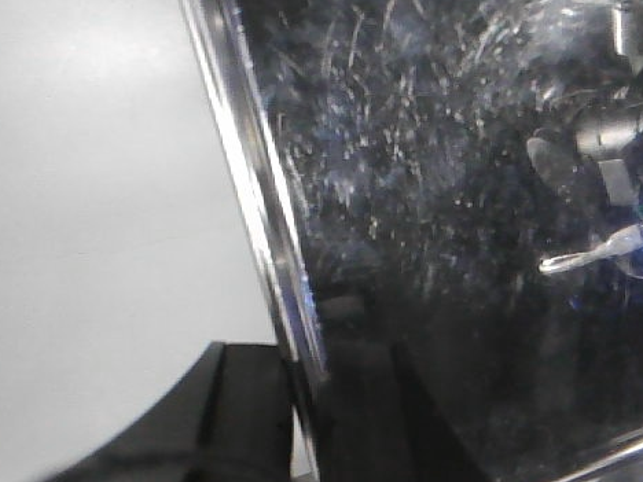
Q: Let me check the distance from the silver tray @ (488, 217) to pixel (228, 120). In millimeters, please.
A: 57 millimeters
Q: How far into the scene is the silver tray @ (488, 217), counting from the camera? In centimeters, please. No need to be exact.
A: 14 centimeters
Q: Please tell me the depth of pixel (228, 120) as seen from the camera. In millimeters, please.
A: 122 millimeters
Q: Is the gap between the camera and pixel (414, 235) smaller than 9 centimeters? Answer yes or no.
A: No
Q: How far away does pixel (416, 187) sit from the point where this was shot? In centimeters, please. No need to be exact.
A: 14 centimeters
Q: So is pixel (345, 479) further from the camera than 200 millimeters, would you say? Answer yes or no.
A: No
